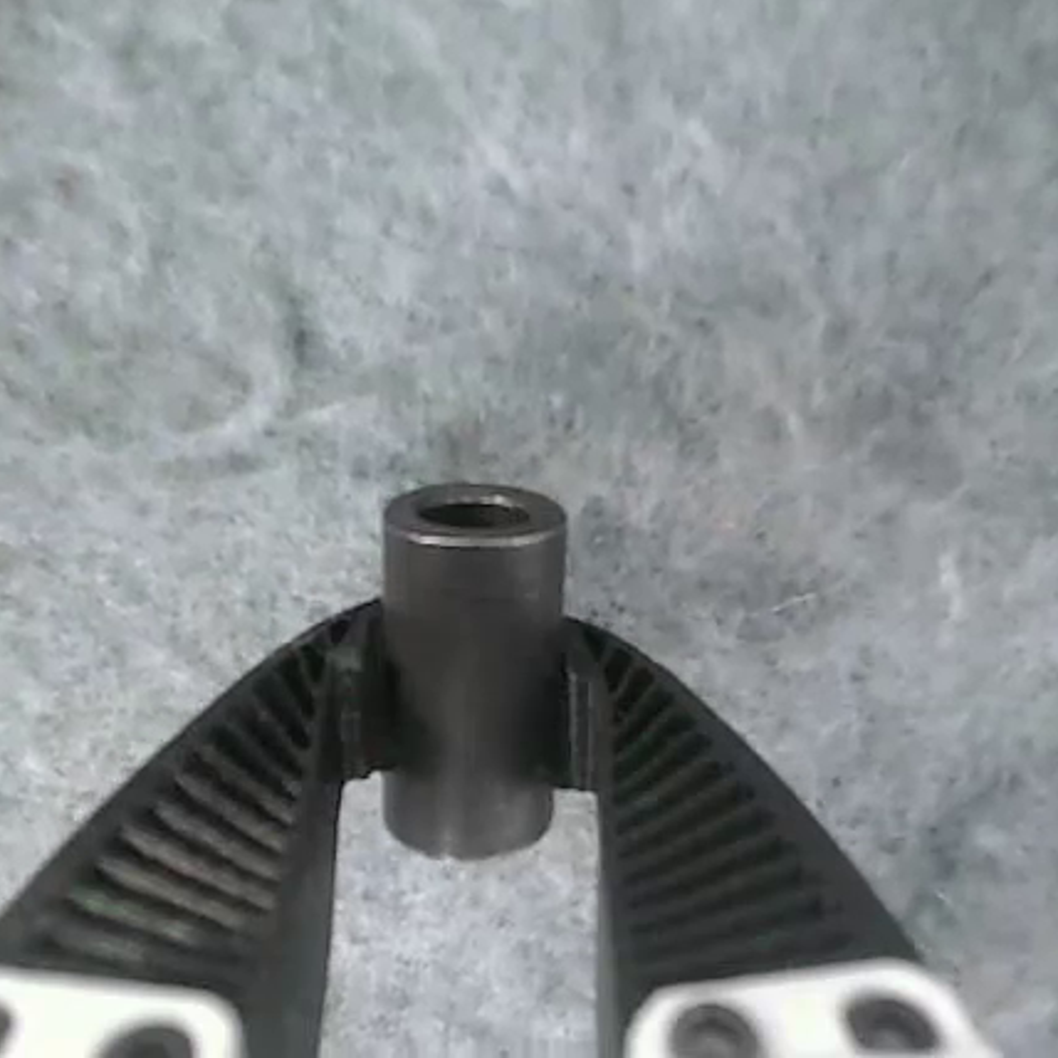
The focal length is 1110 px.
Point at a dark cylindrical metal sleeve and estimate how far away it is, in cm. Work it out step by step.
Position in the image: (473, 574)
Endpoints: (479, 485), (479, 859)
Apparent span = 859 - 485 = 374 px
Actual span: about 3.9 cm
Distance = focal length * actual span / apparent span = 1110 * 3.9 / 374 = 11.6 cm
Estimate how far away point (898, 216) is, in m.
0.124
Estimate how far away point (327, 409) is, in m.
0.128
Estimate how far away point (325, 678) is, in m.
0.111
